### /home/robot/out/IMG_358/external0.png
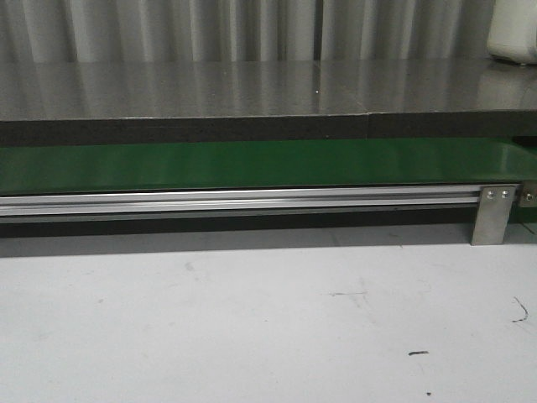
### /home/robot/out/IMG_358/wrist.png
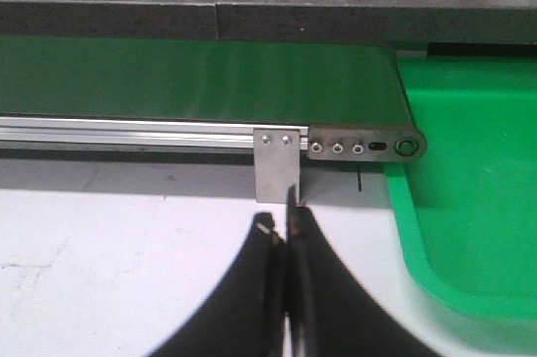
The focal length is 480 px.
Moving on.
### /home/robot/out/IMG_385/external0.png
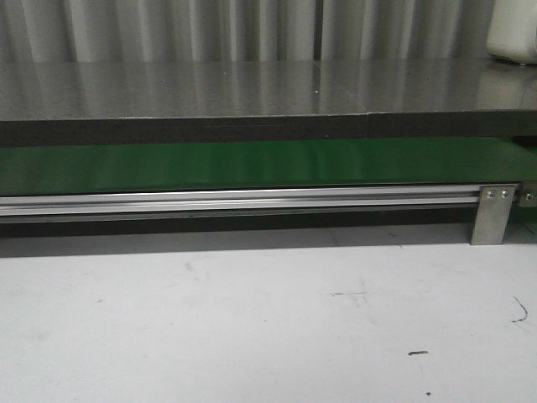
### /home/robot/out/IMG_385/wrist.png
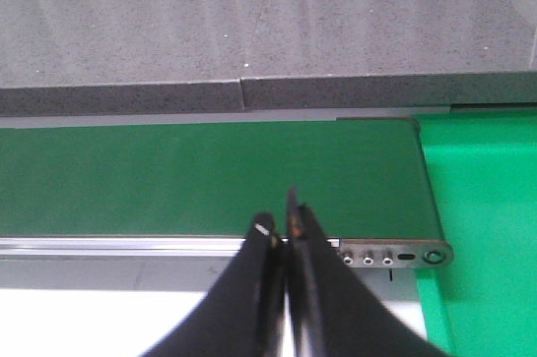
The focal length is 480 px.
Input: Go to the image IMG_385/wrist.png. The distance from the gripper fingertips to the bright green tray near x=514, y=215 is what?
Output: 16.0 inches
